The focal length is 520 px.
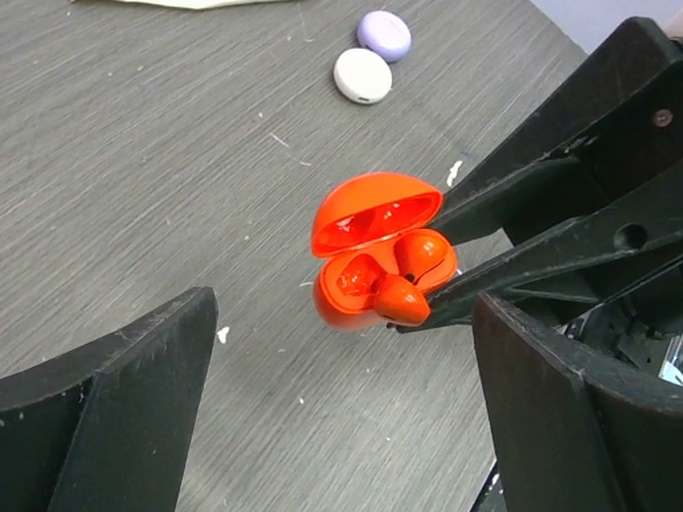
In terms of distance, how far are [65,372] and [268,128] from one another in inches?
12.71

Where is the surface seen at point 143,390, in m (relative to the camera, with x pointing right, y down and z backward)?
(-0.037, 0.025, -0.097)

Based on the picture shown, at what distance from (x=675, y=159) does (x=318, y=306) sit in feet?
0.420

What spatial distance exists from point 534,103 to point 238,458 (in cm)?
42.1

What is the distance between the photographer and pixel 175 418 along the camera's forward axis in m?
0.115

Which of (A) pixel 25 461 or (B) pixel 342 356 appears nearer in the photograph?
(A) pixel 25 461

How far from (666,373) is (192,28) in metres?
0.478

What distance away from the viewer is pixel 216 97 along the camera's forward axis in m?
0.382

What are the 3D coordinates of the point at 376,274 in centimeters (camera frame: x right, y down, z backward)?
(1.1, 0.6, -16.2)

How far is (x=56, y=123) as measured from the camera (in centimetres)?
33.3

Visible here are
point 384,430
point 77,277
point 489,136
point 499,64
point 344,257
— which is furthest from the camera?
point 499,64

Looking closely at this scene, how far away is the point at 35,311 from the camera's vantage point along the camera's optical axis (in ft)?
0.948

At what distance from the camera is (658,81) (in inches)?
6.27

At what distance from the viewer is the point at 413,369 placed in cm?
35.3

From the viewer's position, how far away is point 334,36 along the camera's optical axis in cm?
44.7

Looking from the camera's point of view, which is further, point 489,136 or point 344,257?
point 489,136

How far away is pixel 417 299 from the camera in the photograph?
0.518ft

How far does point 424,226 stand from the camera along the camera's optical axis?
0.179m

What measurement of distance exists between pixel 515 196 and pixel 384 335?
0.611 feet

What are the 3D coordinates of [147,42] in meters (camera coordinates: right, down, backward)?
(-0.144, -0.158, -0.380)

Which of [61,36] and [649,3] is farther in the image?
[649,3]

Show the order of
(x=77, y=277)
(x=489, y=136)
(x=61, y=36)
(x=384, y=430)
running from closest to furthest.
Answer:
(x=77, y=277) → (x=384, y=430) → (x=61, y=36) → (x=489, y=136)

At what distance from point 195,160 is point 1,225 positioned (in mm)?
122
